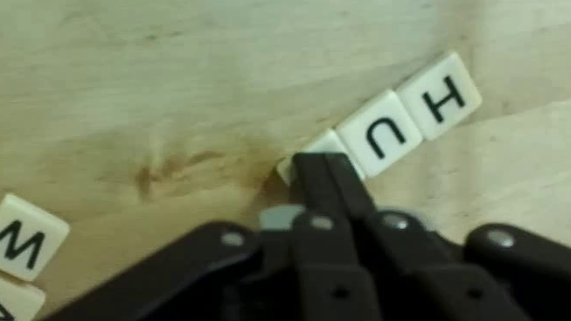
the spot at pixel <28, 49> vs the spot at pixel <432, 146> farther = spot at pixel <432, 146>
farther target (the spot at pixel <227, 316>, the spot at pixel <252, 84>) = spot at pixel <252, 84>
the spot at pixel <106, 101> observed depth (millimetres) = 151
